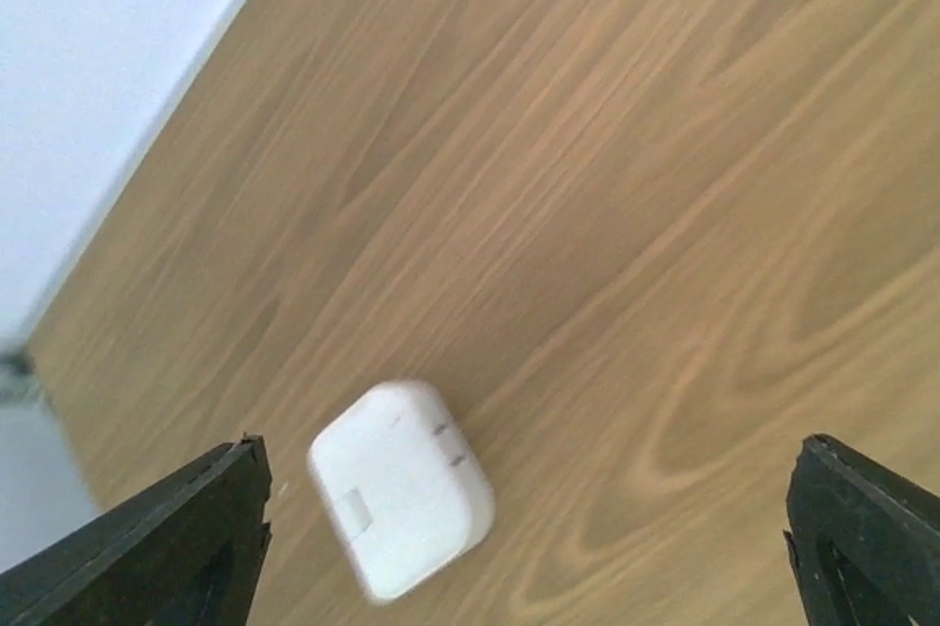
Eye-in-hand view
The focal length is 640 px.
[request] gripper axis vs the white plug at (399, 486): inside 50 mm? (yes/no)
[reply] No
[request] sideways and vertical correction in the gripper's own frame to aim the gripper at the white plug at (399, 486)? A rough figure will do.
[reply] Left by 4 cm and down by 10 cm
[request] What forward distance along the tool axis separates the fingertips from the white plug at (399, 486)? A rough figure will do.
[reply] 9 cm
